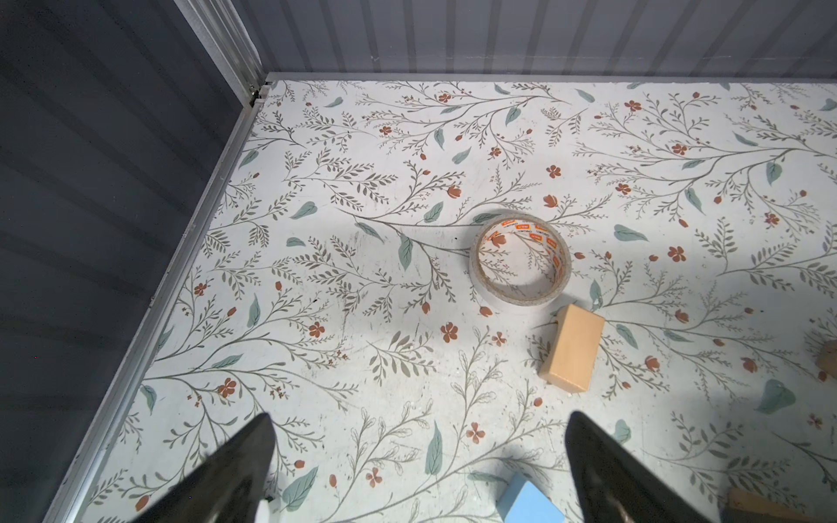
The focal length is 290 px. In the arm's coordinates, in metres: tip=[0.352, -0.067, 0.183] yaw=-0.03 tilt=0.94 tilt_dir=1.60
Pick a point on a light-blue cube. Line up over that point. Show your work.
Light-blue cube: at (529, 505)
Where the gripper would land: (433, 427)
Error right in the picture ≈ 0.064 m
Error up in the picture ≈ -0.043 m
Picture right, in the arm's axes = (cos(yaw), sin(yaw)) = (cos(-0.03), sin(-0.03)) = (1.000, -0.030)
Picture up, in the arm's axes = (-sin(yaw), cos(yaw)) = (0.030, 1.000)
Move = error right × picture right + error up × picture up = 0.064 × (1.000, -0.030) + (-0.043) × (0.030, 1.000) = (0.063, -0.045) m
Goal = tip + move = (0.352, -0.067) + (0.063, -0.045) = (0.415, -0.112) m
Distance to move = √(0.063² + (-0.045)²) = 0.077 m
Lined up already (within 0.02 m)? 0.077 ≥ 0.02, so no
